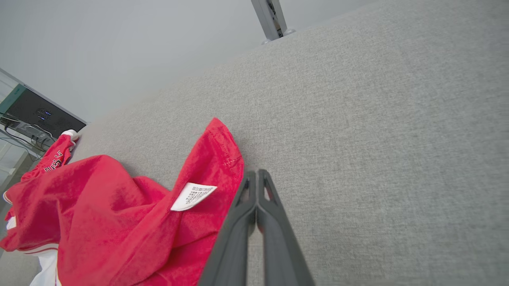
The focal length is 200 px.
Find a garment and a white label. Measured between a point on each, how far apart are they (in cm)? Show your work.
Garment: at (131, 242), depth ~ 15.9 cm
White label: at (195, 192), depth ~ 15.2 cm
Gap in the image plane ~ 7.1 cm
Depth gap = 15.9 - 15.2 = 0.7 cm
Distance = sqrt(gap in the image plane**2 + depth gap**2) = sqrt(7.1**2 + 0.7**2) = 7.1 cm
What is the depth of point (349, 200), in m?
0.14
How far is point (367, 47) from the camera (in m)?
0.21
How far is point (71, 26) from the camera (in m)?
0.56
